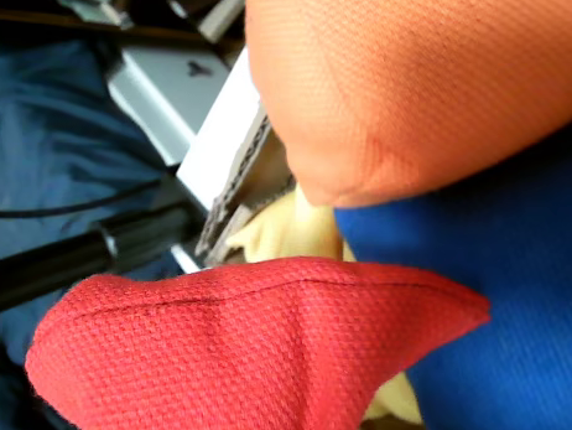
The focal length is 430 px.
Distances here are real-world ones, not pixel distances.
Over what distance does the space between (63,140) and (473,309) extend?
0.50 meters

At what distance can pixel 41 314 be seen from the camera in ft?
1.52

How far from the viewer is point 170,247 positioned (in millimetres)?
247

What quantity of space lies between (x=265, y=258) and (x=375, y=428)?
0.237 feet

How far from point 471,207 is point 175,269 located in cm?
36.0

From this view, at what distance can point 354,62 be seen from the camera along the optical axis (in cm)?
6.2

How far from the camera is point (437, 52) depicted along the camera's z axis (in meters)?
0.06

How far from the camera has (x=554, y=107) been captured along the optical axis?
0.06 meters

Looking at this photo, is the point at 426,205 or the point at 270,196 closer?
the point at 426,205

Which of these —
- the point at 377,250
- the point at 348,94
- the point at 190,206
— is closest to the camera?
the point at 348,94

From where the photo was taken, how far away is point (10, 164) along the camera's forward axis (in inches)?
19.60

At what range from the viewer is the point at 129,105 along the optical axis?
1.659ft

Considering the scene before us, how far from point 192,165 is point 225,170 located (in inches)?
1.02

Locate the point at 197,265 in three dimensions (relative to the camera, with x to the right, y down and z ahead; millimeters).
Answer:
(-55, 32, 264)

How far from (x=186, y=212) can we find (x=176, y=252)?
34mm

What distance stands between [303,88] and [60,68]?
538 mm

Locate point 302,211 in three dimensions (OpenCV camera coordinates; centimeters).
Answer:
(0.5, -0.1, 13.8)

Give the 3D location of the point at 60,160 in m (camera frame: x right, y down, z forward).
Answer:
(-0.254, -0.061, 0.468)

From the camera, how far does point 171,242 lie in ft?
0.81

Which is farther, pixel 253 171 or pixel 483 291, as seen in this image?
pixel 253 171

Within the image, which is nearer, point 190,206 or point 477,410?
point 477,410

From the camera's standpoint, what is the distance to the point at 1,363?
46.8 centimetres

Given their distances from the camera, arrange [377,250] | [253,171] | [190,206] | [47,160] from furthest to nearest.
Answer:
[47,160], [190,206], [253,171], [377,250]
